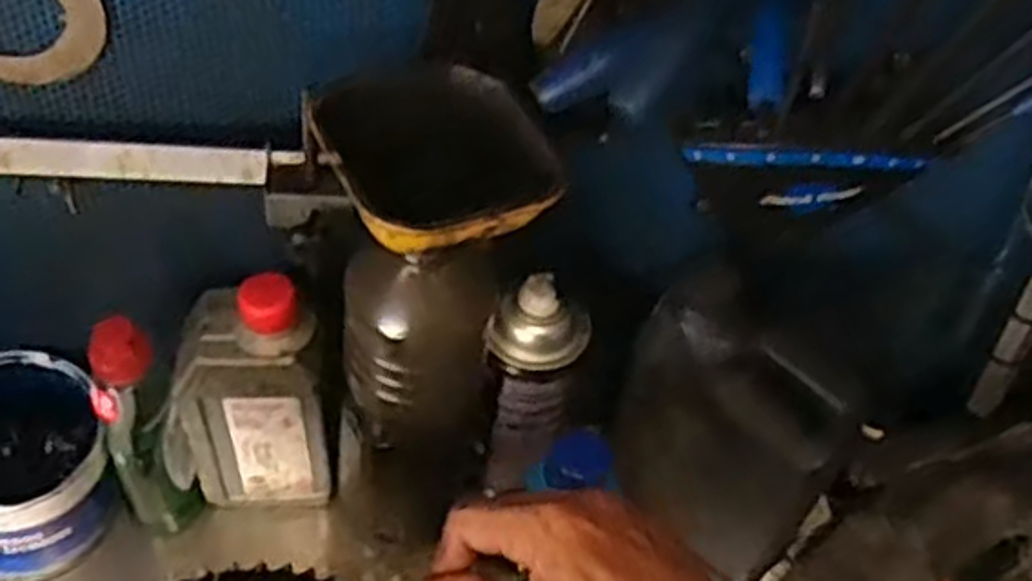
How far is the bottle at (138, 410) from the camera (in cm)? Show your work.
Opposite edges: (110, 315), (172, 533)
Actual size ~ 13.1 cm
Size in pixels = sqrt((172 - 110)**2 + (533 - 315)**2) = 227 px
Focal length ~ 1070 px
Depth = focal length * actual size / size in pixels = 1070 * 13.1 / 227 = 61.7 cm
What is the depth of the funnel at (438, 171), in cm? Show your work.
Opposite edges: (323, 158), (559, 158)
Actual size ~ 10.1 cm
Size in pixels = 559 - 323 = 236 px
Depth = focal length * actual size / size in pixels = 1070 * 10.1 / 236 = 45.8 cm
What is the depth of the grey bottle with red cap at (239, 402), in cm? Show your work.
Opposite edges: (256, 273), (274, 505)
Actual size ~ 13.5 cm
Size in pixels = sqrt((274 - 256)**2 + (505 - 273)**2) = 233 px
Depth = focal length * actual size / size in pixels = 1070 * 13.5 / 233 = 62.0 cm
